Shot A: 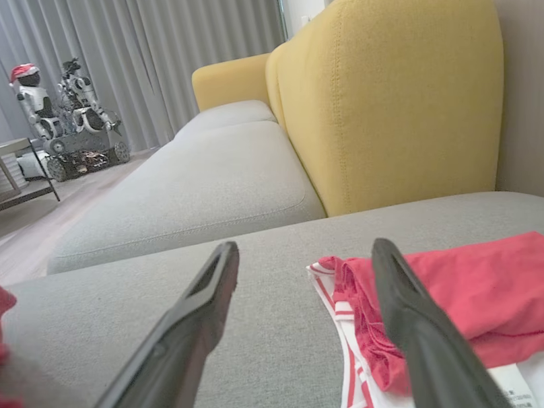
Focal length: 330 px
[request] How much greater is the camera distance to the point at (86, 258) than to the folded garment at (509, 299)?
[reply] 17.1 in
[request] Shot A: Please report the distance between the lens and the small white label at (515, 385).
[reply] 6.7 in
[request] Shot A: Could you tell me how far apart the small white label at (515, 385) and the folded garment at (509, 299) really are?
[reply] 2.3 in
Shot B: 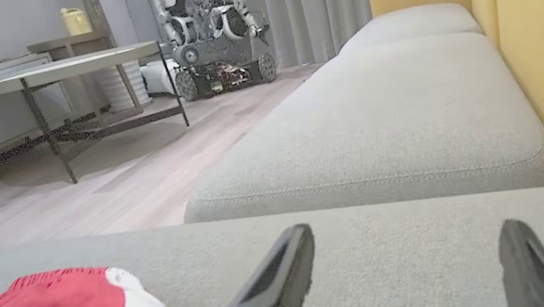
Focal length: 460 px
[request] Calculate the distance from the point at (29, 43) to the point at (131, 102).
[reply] 24.8 in
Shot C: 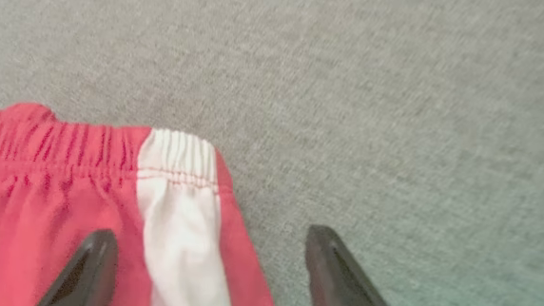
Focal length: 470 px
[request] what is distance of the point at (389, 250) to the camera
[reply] 4.9 in
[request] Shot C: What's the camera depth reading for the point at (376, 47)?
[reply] 6.5 in
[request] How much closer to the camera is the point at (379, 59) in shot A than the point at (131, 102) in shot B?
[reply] 119.2 in
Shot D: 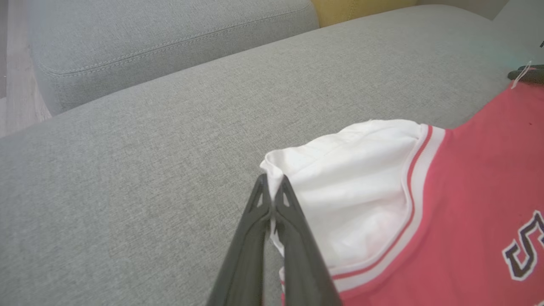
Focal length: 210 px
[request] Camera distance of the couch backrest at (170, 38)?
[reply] 13.0 in
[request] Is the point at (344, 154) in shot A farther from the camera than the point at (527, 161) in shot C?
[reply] yes
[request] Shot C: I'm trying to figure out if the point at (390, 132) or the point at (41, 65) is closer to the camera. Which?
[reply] the point at (390, 132)
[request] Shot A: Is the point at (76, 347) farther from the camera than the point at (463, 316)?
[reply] yes
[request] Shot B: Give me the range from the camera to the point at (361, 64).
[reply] 48.9 in
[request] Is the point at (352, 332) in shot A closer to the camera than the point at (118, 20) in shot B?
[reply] yes
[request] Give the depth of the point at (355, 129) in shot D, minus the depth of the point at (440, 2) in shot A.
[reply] -12.8 in
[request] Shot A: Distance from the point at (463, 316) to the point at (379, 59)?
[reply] 16.2 in
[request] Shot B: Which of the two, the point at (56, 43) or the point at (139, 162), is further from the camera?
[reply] the point at (56, 43)
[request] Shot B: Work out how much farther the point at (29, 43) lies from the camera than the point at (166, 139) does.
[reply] 25.3 in
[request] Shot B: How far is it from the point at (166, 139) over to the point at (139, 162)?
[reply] 12.7 in
